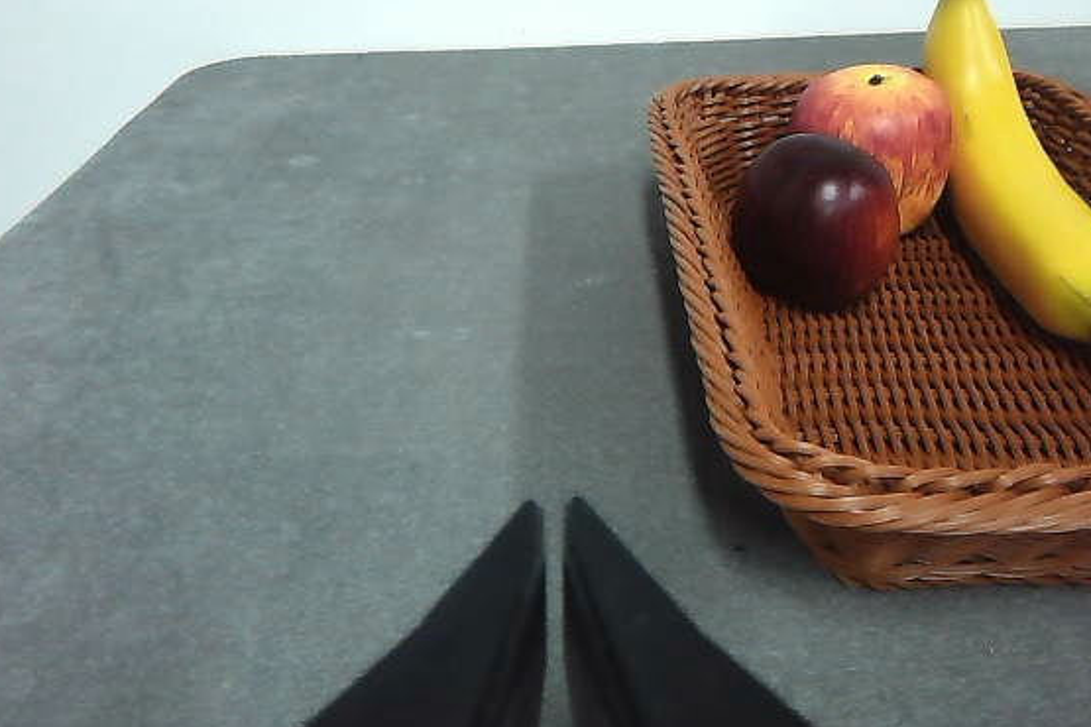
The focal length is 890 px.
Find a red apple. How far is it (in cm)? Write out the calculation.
Location: (875, 134)
Edges: (832, 72), (944, 183)
Size in the image = √((944 - 832)² + (183 - 72)²) = 158 px
Actual size ≈ 6.6 cm
Depth = focal length × actual size / size in the image = 890 × 6.6 / 158 = 37.2 cm
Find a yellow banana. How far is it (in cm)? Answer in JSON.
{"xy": [1013, 173], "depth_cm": 35.2}
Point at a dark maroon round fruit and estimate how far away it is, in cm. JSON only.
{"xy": [816, 219], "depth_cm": 32.5}
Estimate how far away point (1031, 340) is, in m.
0.33
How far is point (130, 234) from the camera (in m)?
0.45
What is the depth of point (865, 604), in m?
0.25
